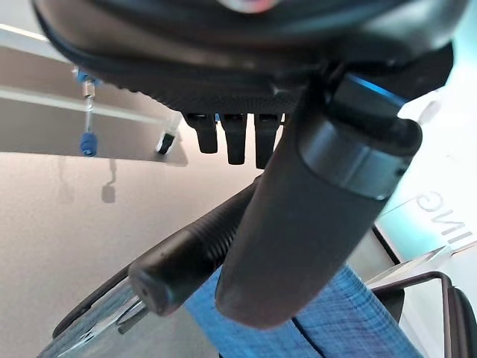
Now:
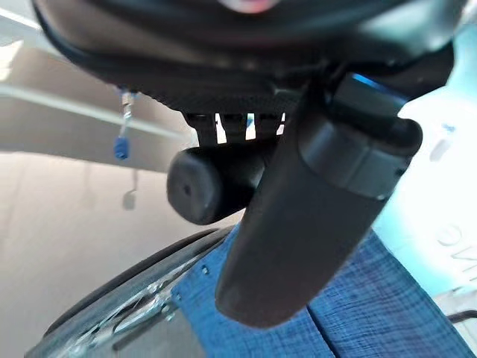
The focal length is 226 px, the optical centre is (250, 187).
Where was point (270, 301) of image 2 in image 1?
on the gripper
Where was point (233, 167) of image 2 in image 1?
moved
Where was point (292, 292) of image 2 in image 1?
on the gripper
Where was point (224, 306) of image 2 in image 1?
on the gripper
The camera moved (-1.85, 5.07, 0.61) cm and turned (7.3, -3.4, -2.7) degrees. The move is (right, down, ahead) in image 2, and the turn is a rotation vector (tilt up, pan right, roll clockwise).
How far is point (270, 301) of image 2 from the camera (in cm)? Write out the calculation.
In image 1: it moves with the camera, so can't triangulate
Depth ≈ 7.1 cm
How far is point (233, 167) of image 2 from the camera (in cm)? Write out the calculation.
In image 1: it moved, so can't triangulate
Depth ≈ 9.1 cm
